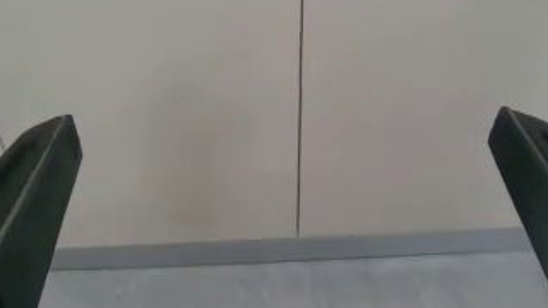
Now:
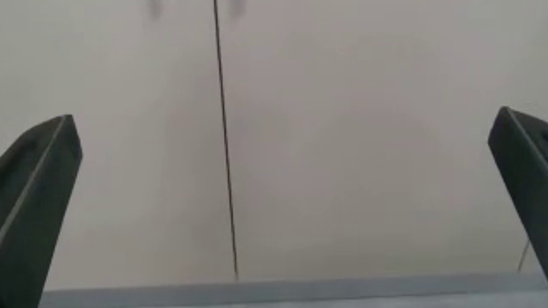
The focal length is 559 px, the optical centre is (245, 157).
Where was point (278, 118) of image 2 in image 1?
[350, 77]
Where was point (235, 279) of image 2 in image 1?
[295, 232]
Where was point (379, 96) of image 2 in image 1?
[442, 56]
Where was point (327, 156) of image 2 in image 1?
[391, 113]
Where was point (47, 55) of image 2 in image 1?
[149, 18]
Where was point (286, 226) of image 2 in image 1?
[348, 182]
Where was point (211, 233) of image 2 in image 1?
[279, 188]
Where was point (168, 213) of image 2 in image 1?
[242, 168]
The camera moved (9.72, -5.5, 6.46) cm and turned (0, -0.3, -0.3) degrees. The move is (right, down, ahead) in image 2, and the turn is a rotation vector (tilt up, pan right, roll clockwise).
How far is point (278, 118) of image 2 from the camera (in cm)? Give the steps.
In image 1: (350, 77)
Lens distortion: small
Corrected for the turn = (350, 77) rotated by (0, 0.3, 0.3) degrees = (353, 77)
Parallax in x = 353 − 278 = 75 px
Pixels from centre = 353 − 245 = 108 px
Depth = (focal length × move right − pixels from centre × move ahead) ÷ parallax = (559 × 9.72 − 108 × 6.46) ÷ 75 = (5433.48 − 697.68) ÷ 75 = 4735.8 ÷ 75 = 63.1 cm
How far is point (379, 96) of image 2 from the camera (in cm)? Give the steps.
In image 1: (442, 56)
Lens distortion: small
Corrected for the turn = (442, 56) rotated by (0, 0.3, 0.3) degrees = (446, 57)
Parallax in x = 446 − 379 = 67 px
Pixels from centre = 446 − 245 = 201 px
Depth = (focal length × move right − pixels from centre × move ahead) ÷ parallax = (559 × 9.72 − 201 × 6.46) ÷ 67 = (5433.48 − 1298.46) ÷ 67 = 4135.02 ÷ 67 = 61.7 cm
